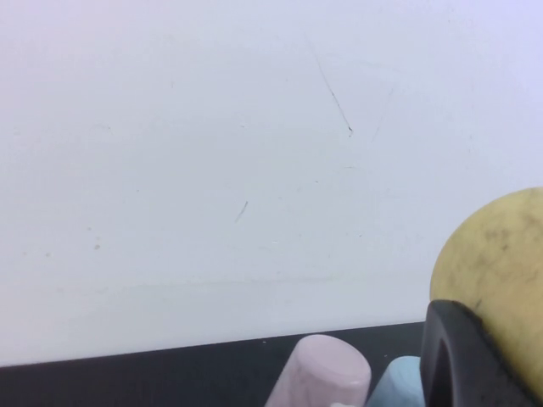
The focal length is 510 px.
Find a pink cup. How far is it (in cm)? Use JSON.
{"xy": [327, 373], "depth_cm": 38.7}
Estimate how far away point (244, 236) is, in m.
0.600
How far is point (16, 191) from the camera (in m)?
0.456
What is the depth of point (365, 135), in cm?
62.1
